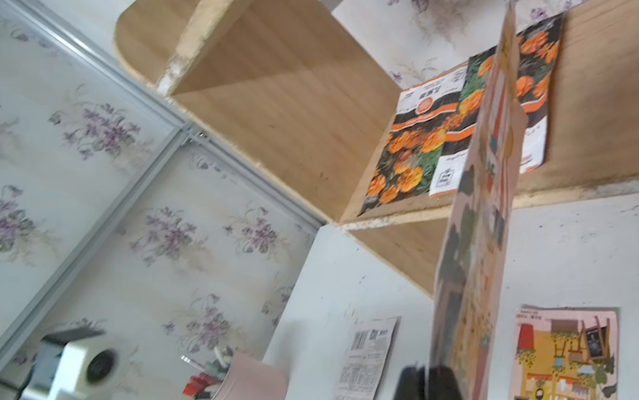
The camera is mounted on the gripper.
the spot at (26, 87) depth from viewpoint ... 0.881 metres
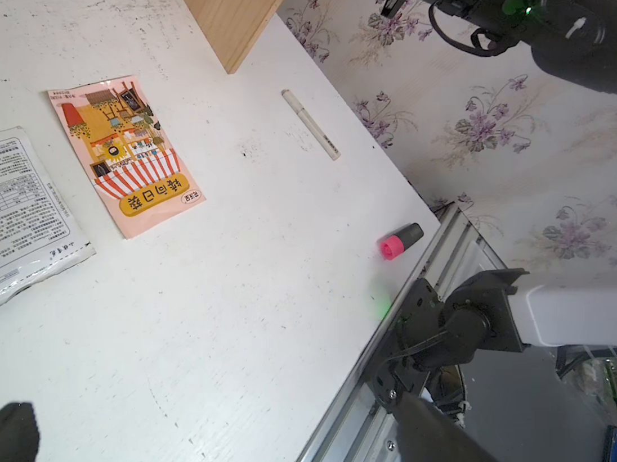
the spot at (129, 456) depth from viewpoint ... 0.296 metres
